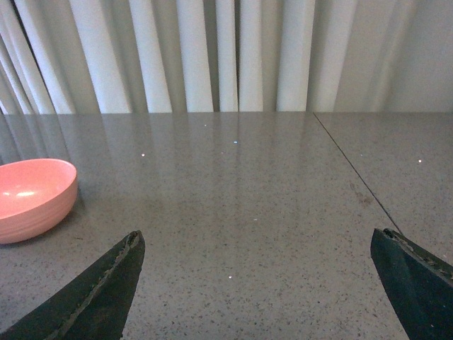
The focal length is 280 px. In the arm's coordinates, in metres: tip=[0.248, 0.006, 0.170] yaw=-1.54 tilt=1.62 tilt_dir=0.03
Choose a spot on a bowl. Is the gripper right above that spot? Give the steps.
Bowl: at (32, 195)
Going straight down, the gripper lands: below the picture
Error right in the picture ~ -0.277 m
Error up in the picture ~ 0.242 m
Picture right, in the arm's axes = (cos(yaw), sin(yaw)) = (cos(-1.54), sin(-1.54)) = (0.031, -1.000)
Picture up, in the arm's axes = (-sin(yaw), cos(yaw)) = (1.000, 0.031)
Move = error right * picture right + error up * picture up = -0.277 * (0.031, -1.000) + 0.242 * (1.000, 0.031) = (0.233, 0.285) m
Goal = tip + move = (0.248, 0.006) + (0.233, 0.285) = (0.481, 0.291) m
Distance to move = sqrt(0.233**2 + 0.285**2) = 0.368 m
Lined up (within 0.02 m)? 0.368 >= 0.02, so no
